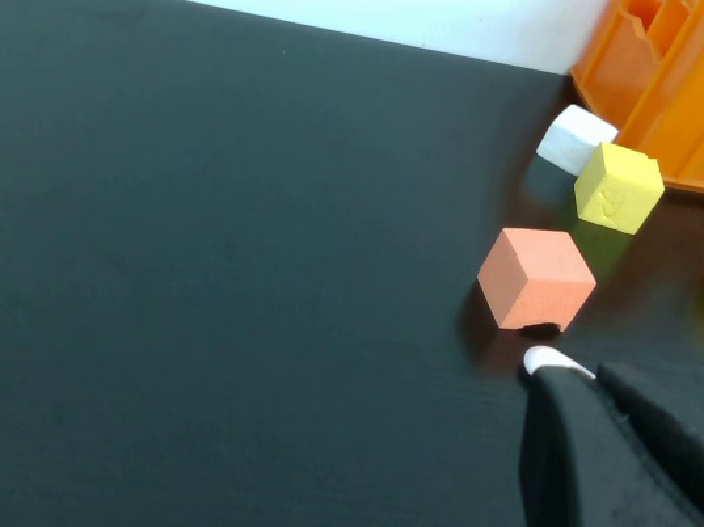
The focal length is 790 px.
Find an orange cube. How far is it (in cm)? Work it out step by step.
Pixel: (536, 278)
Opposite edges: (477, 277), (594, 280)
Span in the image = √((594 − 477)² + (280 − 277)²) = 117 px
Physical span ≈ 5.7 cm
Distance = focal length × physical span ÷ span in the image = 790 × 5.7 ÷ 117 = 38.5 cm
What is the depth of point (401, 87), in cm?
55.8
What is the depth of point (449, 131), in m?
0.53
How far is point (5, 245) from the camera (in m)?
0.37
